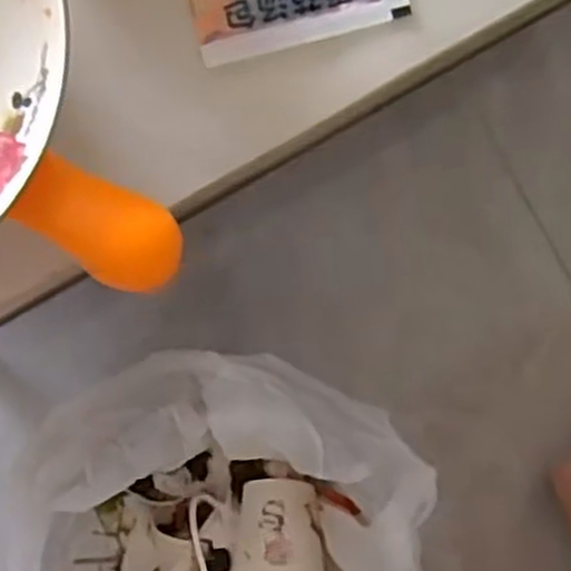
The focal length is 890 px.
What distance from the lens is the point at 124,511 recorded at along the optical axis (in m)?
0.663

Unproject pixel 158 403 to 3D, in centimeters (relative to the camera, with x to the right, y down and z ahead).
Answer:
(-7.9, 7.4, 54.6)

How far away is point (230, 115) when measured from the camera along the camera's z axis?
1.228ft

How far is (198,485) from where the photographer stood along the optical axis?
26.96 inches

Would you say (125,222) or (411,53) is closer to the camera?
(125,222)

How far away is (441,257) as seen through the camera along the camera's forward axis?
85.1 centimetres

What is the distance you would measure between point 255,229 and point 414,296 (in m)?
0.164

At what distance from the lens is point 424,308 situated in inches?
33.58

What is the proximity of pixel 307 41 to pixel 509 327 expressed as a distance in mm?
537

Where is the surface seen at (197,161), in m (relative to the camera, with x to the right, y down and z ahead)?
(-0.037, -0.052, 0.373)

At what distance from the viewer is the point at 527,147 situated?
0.846 meters

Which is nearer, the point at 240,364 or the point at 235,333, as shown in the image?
the point at 240,364

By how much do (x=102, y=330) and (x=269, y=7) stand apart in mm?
502

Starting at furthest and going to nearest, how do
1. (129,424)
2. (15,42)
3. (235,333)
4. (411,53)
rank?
(235,333) > (129,424) > (411,53) > (15,42)

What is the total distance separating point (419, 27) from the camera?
0.378 m

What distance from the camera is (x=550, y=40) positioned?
84.1 cm

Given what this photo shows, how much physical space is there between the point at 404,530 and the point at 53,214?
0.331 meters

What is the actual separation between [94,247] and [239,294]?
519 millimetres

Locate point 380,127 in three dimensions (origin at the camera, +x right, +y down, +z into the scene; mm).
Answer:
(87, -147, 839)

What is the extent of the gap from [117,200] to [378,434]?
0.343 meters

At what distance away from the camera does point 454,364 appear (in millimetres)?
855

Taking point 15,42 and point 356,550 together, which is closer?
point 15,42

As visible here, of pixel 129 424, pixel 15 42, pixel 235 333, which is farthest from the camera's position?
pixel 235 333
